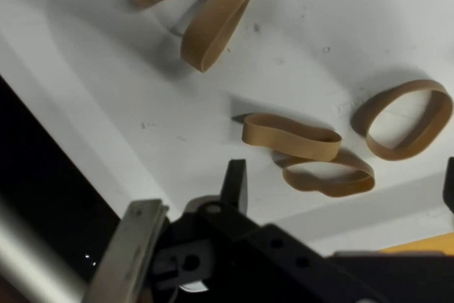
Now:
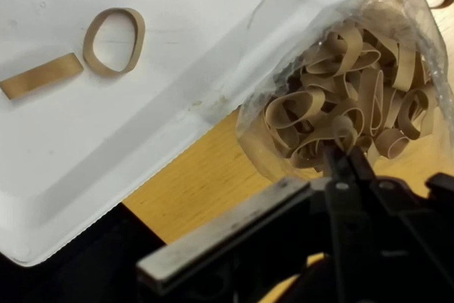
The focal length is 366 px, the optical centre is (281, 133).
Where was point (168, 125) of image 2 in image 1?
[411, 214]
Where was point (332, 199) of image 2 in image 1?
on the gripper
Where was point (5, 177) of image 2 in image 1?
hidden
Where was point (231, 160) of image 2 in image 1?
hidden
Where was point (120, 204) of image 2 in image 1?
hidden
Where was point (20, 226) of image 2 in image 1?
hidden
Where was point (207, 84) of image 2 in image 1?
out of view
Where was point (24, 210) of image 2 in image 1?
hidden
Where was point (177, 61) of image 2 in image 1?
out of view
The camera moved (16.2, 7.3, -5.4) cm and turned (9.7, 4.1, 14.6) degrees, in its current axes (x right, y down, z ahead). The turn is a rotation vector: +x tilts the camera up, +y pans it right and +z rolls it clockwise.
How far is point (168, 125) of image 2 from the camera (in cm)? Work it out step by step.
In image 1: (411, 214)
Lens distortion: small
With the camera's turn undone = (411, 214) rotated by (-9.7, -4.1, -14.6) degrees = (412, 245)
Parallax in x = 412 - 168 = 244 px
Pixels from centre = 412 - 281 = 131 px
Depth = (focal length × move right - pixels from centre × move ahead) / parallax = (366 × 16.2 - 131 × (-5.4)) / 244 = (5929.2 - (-707.4)) / 244 = 6636.6 / 244 = 27.2 cm
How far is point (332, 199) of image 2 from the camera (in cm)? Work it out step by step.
In image 1: it moves with the camera, so can't triangulate
Estimated depth ≈ 11.4 cm
